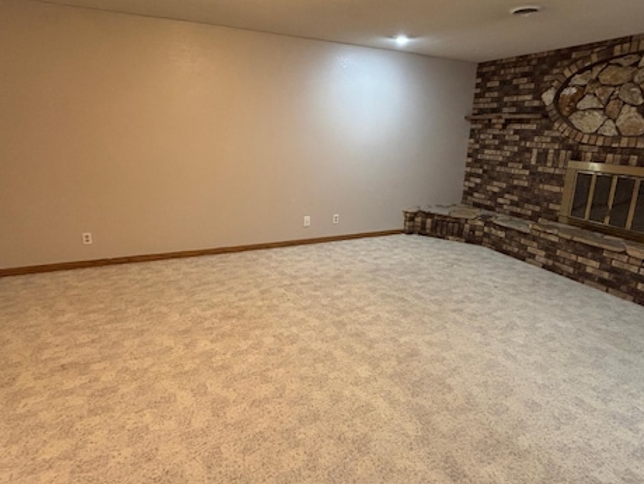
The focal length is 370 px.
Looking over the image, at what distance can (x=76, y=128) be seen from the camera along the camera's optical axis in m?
3.25

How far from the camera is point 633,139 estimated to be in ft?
11.6

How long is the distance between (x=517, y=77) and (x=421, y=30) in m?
1.90

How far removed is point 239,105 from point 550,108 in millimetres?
3589

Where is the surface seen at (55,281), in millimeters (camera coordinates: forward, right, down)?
(3245, -2317, 316)

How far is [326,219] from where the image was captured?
183 inches

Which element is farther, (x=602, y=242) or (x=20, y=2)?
(x=602, y=242)

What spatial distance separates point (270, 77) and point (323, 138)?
36.1 inches

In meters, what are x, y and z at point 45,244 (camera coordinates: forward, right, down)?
(3.41, -2.55, 0.00)

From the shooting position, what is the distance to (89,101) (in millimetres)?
3227

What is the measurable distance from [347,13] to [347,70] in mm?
1261

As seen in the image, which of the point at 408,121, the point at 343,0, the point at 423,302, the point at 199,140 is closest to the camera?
the point at 343,0

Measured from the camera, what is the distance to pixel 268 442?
1729 millimetres

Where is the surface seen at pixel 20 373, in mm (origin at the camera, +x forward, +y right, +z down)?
(2087, -1645, 700)

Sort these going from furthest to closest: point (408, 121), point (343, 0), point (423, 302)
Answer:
1. point (408, 121)
2. point (423, 302)
3. point (343, 0)

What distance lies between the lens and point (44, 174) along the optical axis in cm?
324

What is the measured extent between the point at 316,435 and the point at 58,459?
1067 millimetres

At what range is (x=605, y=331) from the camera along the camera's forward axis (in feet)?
9.29

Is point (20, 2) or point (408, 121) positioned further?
point (408, 121)

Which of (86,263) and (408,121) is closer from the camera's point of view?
(86,263)

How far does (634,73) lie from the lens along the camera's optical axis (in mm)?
3437

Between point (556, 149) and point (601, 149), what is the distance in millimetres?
475

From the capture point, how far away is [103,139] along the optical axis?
132 inches
